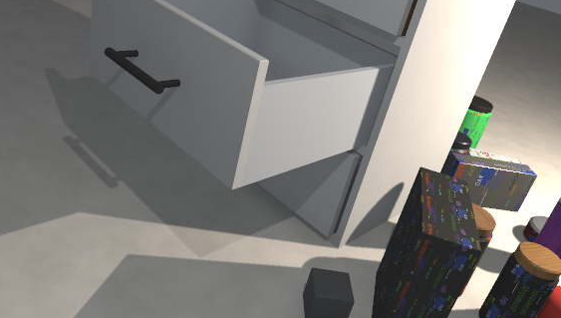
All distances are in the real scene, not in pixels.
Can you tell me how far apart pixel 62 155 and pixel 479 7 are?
0.674m

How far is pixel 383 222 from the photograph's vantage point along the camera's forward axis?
0.839 meters

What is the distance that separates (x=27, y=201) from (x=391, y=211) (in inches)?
21.85

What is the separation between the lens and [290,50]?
2.657 feet

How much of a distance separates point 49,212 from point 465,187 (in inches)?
21.58

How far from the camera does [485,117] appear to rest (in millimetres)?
1128

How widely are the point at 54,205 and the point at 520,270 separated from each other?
0.623 meters

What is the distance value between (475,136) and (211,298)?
79.6 centimetres

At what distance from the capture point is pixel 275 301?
2.081ft

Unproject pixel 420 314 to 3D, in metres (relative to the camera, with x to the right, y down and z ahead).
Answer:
(0.155, 0.172, 0.551)

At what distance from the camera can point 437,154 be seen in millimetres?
865

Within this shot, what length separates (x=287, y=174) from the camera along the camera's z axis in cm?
78.0

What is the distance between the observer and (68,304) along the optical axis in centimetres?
56.3

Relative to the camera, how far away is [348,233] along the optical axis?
75.3 cm

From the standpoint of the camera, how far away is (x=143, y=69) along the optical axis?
1.919ft

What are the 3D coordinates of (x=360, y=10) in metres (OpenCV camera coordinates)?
(0.102, -0.190, 0.622)

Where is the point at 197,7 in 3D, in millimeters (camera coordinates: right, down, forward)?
(-124, -228, 742)
